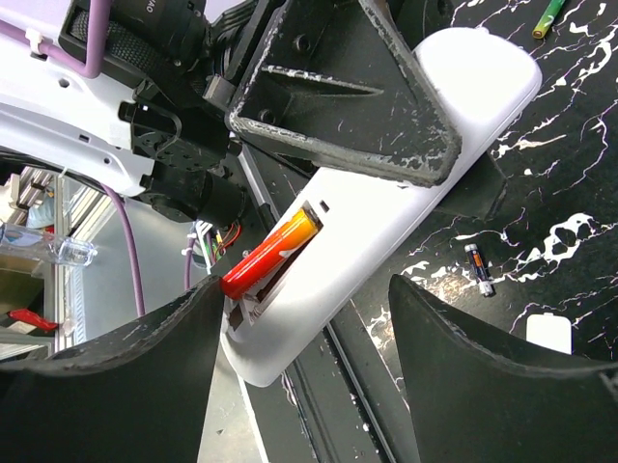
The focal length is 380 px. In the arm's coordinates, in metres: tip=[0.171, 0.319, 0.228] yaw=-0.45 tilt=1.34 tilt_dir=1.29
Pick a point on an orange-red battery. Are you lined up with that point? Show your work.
Orange-red battery: at (301, 229)
Going straight down, the gripper lands at: (308, 284)
Error right in the picture ~ 0.014 m
Error up in the picture ~ 0.011 m
Picture right, in the arm's axes = (cos(yaw), sin(yaw)) = (cos(-0.45), sin(-0.45)) = (0.900, -0.435)
Picture up, in the arm's axes = (-sin(yaw), cos(yaw)) = (0.435, 0.900)
Move = error right * picture right + error up * picture up = 0.014 * (0.900, -0.435) + 0.011 * (0.435, 0.900) = (0.017, 0.004) m
Goal = tip + move = (0.171, 0.319) + (0.017, 0.004) = (0.188, 0.323) m
Distance to move = sqrt(0.017**2 + 0.004**2) = 0.017 m
Lined up (within 0.02 m)? 0.017 < 0.02, so yes
